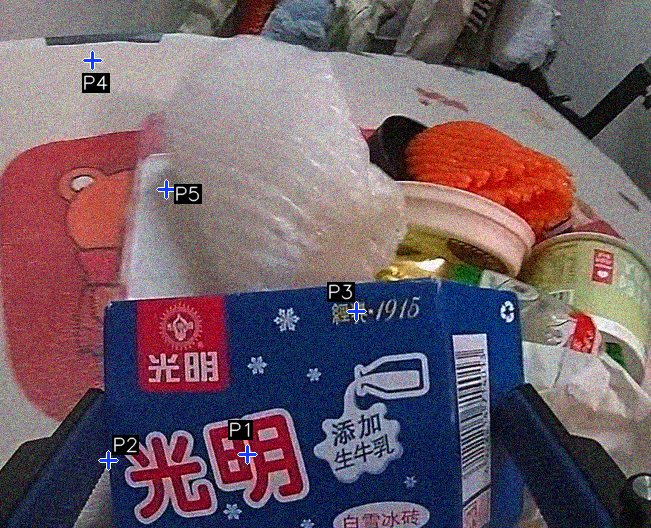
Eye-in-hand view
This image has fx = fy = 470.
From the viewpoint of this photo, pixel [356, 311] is 10.3cm away.
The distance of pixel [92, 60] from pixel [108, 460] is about 32.4cm.
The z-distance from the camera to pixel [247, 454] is 9.7cm.
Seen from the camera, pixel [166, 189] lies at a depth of 20.5cm.
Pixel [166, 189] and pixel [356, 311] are 13.7cm apart.
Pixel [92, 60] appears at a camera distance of 31.1cm.
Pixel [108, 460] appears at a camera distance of 10.0cm.
